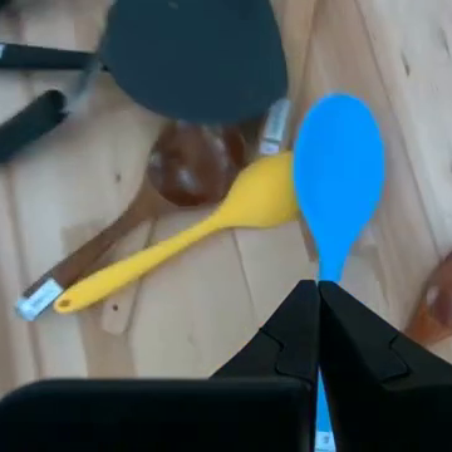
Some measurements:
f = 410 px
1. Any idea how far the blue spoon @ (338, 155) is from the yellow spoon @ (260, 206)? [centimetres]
Looks like 6 centimetres.
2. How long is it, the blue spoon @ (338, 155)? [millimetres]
Maybe 106 millimetres.
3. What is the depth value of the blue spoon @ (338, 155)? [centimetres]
Roughly 25 centimetres.
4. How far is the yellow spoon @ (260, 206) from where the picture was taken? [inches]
Close to 10 inches.
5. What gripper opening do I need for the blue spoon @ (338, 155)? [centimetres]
roughly 5 centimetres
